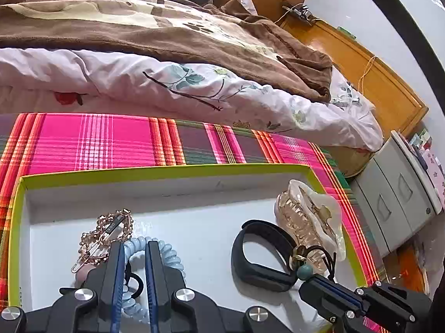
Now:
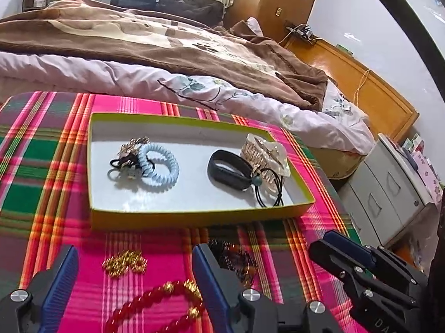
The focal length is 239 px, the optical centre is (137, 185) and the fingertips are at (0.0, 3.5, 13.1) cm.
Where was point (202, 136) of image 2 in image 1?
[219, 187]
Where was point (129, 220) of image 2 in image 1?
out of view
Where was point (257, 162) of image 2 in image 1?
[302, 234]
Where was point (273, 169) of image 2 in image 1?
[325, 248]
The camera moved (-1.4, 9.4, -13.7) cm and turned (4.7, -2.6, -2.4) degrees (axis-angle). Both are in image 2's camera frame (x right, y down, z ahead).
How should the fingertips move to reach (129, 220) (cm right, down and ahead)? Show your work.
Same point in image 1: out of view, so can't triangulate
Estimated depth ≈ 20.5 cm
Right of the camera = (x − centre x) × depth ÷ focal length = (129 − 137) × 20.5 ÷ 239 = -0.7 cm
Down from the camera = (y − centre y) × depth ÷ focal length = (220 − 185) × 20.5 ÷ 239 = 3.0 cm
From the fingertips = (right, down, depth) − fingertips = (-0.7, 3.0, 20.5) − (0.0, 3.5, 13.1) = (-0.7, -0.5, 7.4) cm
Would closing now pinch that exact spot? no
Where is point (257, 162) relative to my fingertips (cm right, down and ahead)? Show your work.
Same point in image 1: (302, 234)
Lens distortion: too large to triangulate
Estimated depth ≈ 30.1 cm
Right of the camera ≈ 16.7 cm
Down from the camera ≈ -3.3 cm
From the fingertips = (right, down, depth) − fingertips = (16.7, -3.3, 30.1) − (0.0, 3.5, 13.1) = (16.7, -6.8, 17.0) cm
Would closing now pinch that exact spot? no
